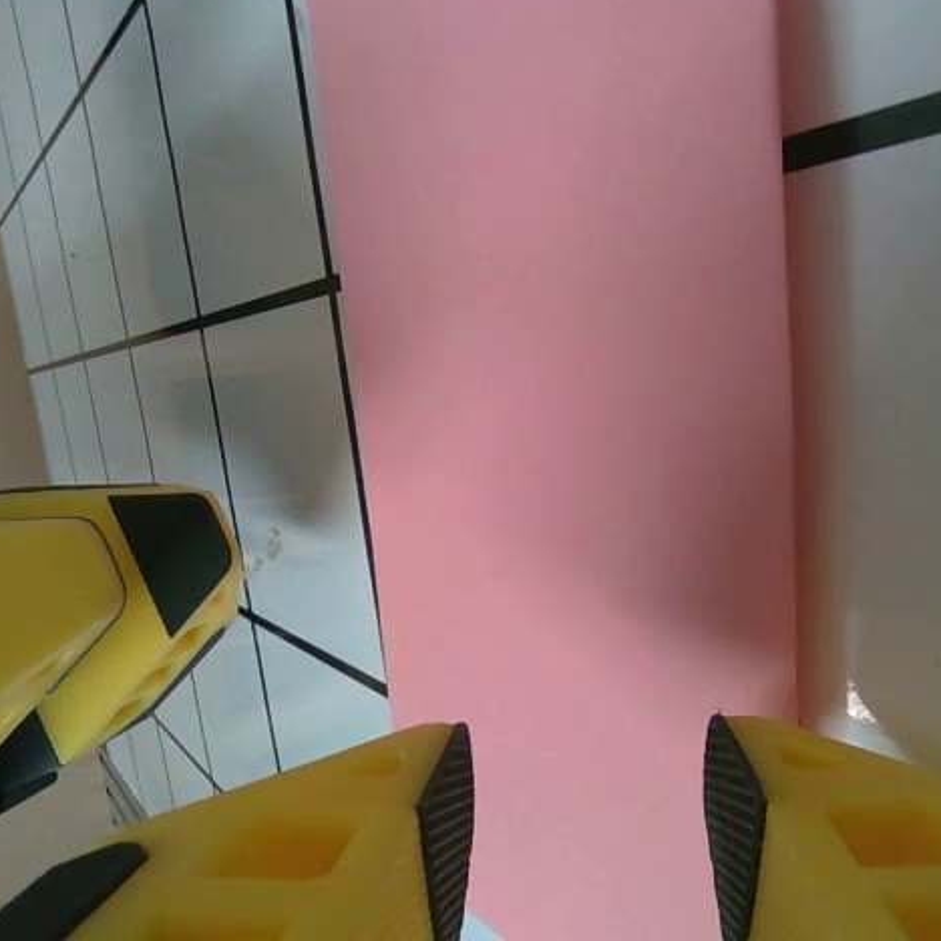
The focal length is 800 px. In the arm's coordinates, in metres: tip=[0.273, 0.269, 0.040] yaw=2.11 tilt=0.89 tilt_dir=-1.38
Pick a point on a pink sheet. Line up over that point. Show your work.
Pink sheet: pixel (553, 147)
Spot straight below the gripper: (711, 699)
Offset right in the image ~ -0.027 m
Offset up in the image ~ 0.074 m
Image right, in the arm's axes = (cos(yaw), sin(yaw)) = (cos(2.11), sin(2.11)) = (-0.513, 0.858)
Image up, in the arm's axes = (-sin(yaw), cos(yaw)) = (-0.858, -0.513)
Move = offset right * image right + offset up * image up = -0.027 * (-0.513, 0.858) + 0.074 * (-0.858, -0.513) = (-0.050, -0.061) m
Goal = tip + move = (0.273, 0.269) + (-0.050, -0.061) = (0.223, 0.208) m
Length of the move = sqrt((-0.050)**2 + (-0.061)**2) = 0.079 m
Already lined up (within 0.02 m)? 0.079 >= 0.02, so no
